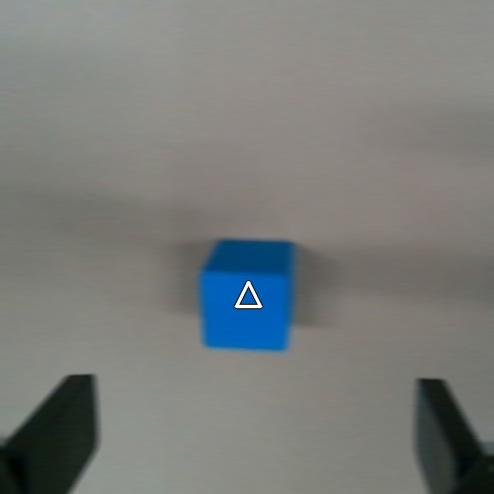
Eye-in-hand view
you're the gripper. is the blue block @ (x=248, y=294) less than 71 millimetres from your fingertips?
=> nope
